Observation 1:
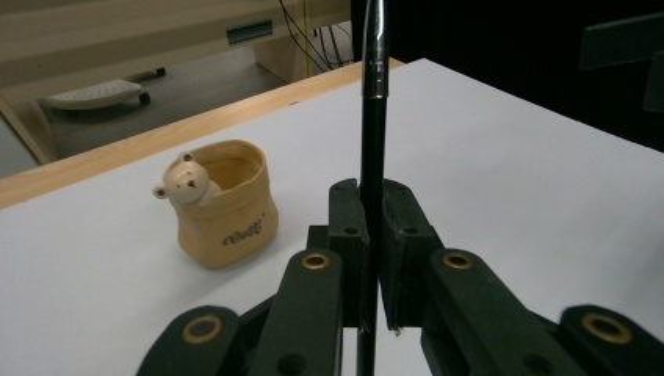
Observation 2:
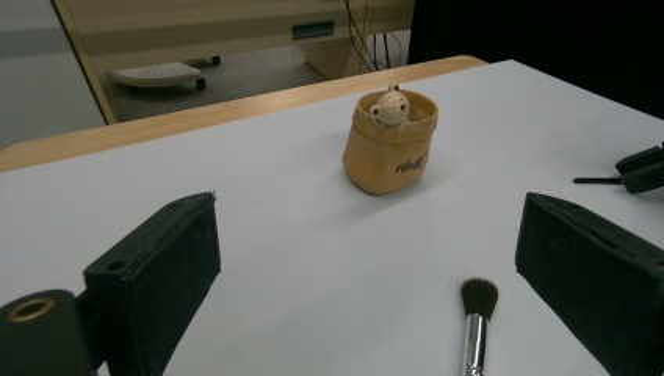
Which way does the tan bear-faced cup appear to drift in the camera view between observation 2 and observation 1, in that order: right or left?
Left
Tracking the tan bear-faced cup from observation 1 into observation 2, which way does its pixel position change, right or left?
Right
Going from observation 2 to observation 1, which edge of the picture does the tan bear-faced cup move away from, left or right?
Right
